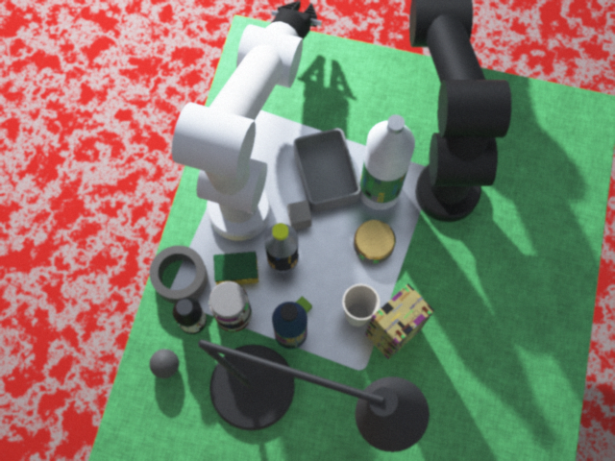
what's the real distance the jar at (231, 306) to the point at (406, 114)
Answer in m. Just the number.
Answer:
0.60
Does the point at (364, 253) sit beyond the 2 m mark from the camera?
Answer:
nope
The point at (57, 68) and the bottle at (386, 162): distance in m? Just the number.
Answer:
1.67
How far away from the viewer does the block at (299, 215) sit in m? Just the number.
Answer:
1.55
Say the depth of the bottle at (386, 162). Answer in m. Just the number.
Answer:
1.38
Work out how far the jar at (231, 306) is from the camera's viewpoint. Answer in m. Just the number.
Answer:
1.40
